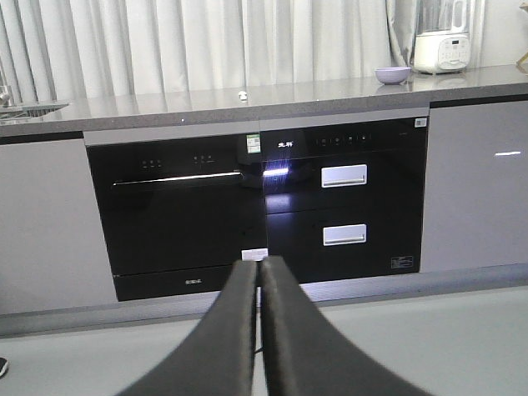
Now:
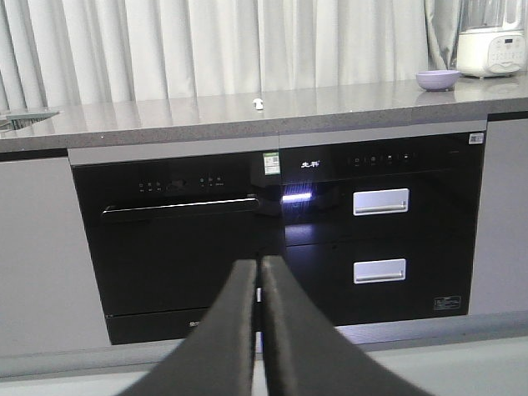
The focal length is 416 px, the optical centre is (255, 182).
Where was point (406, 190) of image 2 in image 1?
[365, 166]
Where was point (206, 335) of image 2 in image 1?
on the gripper
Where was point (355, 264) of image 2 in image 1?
[324, 229]
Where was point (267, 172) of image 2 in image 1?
[249, 151]
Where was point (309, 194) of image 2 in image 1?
[286, 169]
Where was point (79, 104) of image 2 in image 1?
[85, 98]
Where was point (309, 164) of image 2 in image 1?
[285, 144]
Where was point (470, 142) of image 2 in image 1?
[416, 125]
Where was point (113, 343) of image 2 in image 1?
[119, 299]
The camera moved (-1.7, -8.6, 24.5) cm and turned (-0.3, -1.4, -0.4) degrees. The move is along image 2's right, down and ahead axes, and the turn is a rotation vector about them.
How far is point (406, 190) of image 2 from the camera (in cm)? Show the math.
In image 1: (365, 166)
Lens distortion: small
With the camera's turn undone = (365, 166) rotated by (0.3, 1.4, 0.4) degrees = (376, 165)
Parallax in x = 376 - 406 = -30 px
Pixels from centre = 376 - 255 = 121 px
Depth = (focal length * move right - pixels from centre * move ahead) / parallax = (416 * (-1.7) - 121 * 24.5) / (-30) = (-707.2 - 2964.5) / (-30) = -3671.7 / (-30) = 122.4 cm
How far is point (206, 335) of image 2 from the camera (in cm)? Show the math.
In image 1: it moves with the camera, so can't triangulate
Depth by eye: about 7.9 cm
